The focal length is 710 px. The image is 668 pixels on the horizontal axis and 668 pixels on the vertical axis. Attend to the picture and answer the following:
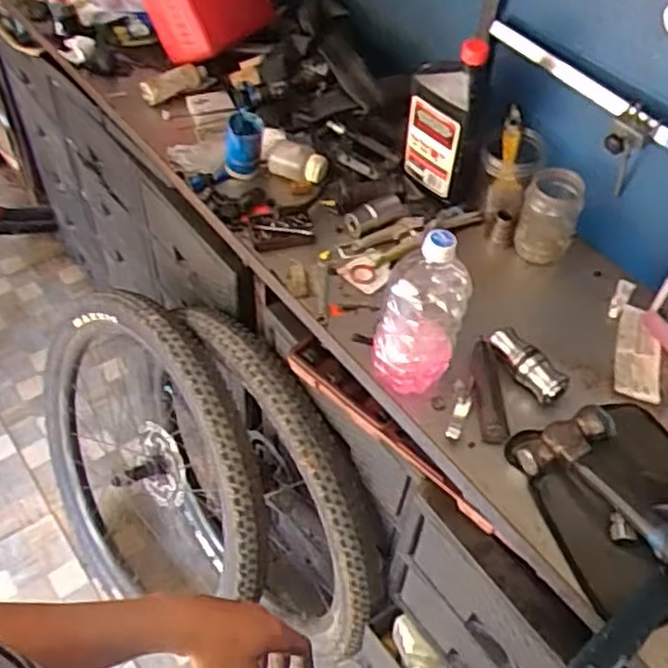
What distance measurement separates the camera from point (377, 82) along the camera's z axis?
1.072 meters

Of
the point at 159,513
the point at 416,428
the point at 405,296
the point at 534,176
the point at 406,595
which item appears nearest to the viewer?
the point at 405,296

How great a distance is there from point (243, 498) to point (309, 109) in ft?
2.041

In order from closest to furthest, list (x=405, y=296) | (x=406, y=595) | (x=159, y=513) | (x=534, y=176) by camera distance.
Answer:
(x=405, y=296), (x=534, y=176), (x=406, y=595), (x=159, y=513)

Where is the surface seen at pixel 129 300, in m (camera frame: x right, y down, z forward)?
(-0.344, -0.057, 1.193)

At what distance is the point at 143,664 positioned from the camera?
4.509 feet

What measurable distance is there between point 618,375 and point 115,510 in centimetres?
111.3

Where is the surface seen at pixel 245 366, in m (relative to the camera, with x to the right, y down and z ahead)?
(-0.133, 0.048, 1.064)

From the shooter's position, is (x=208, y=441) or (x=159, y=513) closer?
(x=208, y=441)

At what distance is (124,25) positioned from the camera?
123.8 cm

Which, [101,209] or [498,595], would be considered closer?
[498,595]

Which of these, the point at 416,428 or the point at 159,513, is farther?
the point at 159,513

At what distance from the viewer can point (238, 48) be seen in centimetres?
120.2

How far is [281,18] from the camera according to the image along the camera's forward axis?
1214 mm

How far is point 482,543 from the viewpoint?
82.7 centimetres

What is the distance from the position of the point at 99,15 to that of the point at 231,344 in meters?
0.646

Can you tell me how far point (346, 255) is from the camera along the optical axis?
97.6cm

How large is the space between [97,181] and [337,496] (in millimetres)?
875

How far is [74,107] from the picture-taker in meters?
1.350

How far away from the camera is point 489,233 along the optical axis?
1000 mm

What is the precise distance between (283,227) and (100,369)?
932mm

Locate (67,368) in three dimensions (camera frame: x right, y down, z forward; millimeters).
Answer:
(-539, 71, 1432)

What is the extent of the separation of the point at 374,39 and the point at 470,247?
1.318 feet
